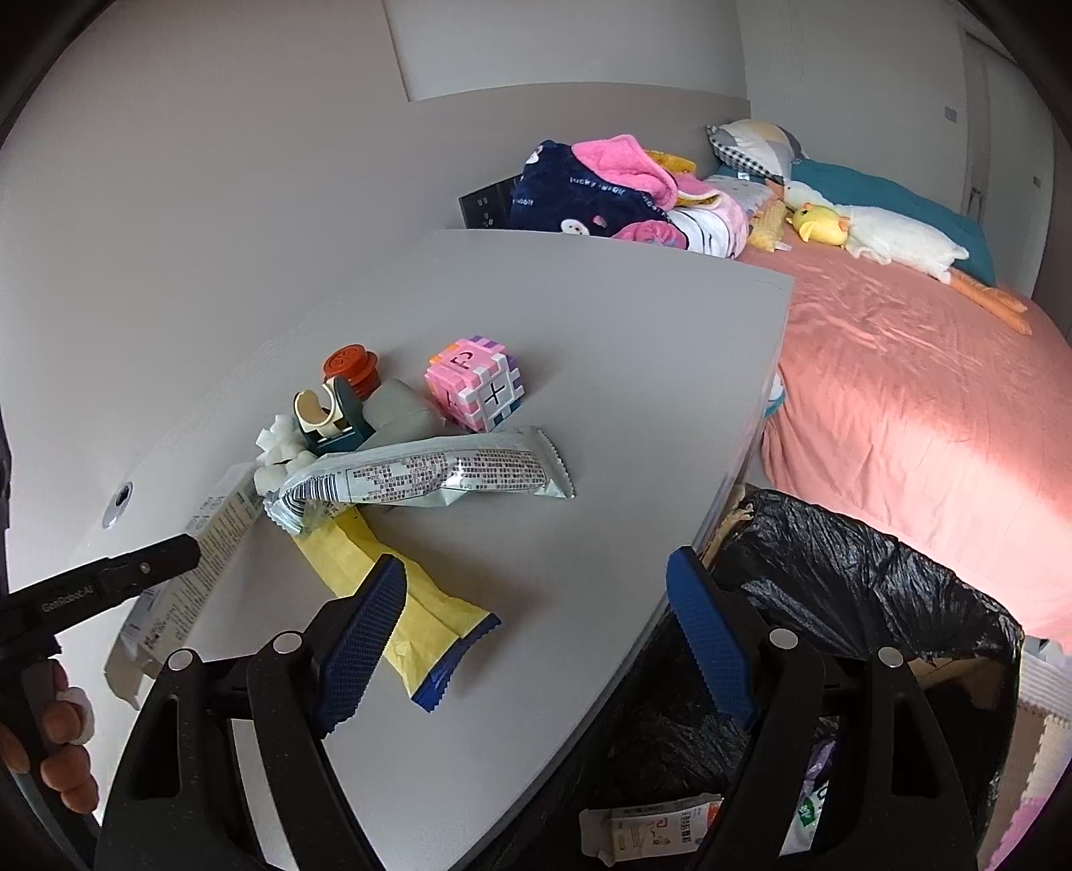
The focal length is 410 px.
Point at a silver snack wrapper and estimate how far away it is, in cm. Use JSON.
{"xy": [429, 476], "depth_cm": 17.0}
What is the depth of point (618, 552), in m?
0.17
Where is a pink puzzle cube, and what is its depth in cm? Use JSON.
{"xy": [476, 386], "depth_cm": 21.5}
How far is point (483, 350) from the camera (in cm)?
22.7
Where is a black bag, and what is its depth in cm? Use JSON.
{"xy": [838, 604], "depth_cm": 25.9}
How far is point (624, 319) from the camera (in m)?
0.29
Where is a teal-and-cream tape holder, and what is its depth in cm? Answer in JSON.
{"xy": [329, 416], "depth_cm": 21.8}
